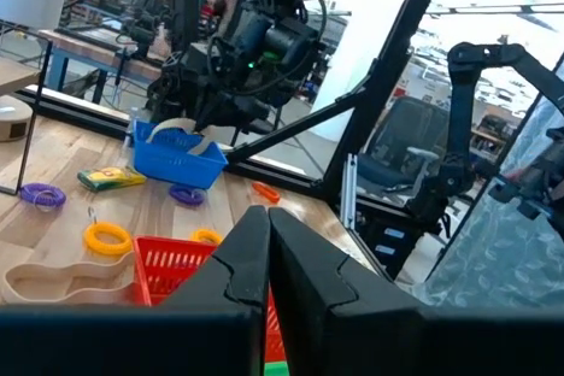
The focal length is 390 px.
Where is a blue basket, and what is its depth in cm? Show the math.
Position in the image: (163, 160)
Edges: (135, 147), (224, 167)
Size in pixels = √((224 - 135)² + (167 - 147)²) = 91 px
Physical size ≈ 14.1 cm
Depth = focal length × physical size / size in pixels = 390 × 14.1 / 91 = 60.4 cm
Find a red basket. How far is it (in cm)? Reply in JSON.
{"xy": [169, 257], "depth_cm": 36.5}
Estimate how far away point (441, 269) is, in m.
2.19
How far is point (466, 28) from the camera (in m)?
3.54
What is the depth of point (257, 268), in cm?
7.1
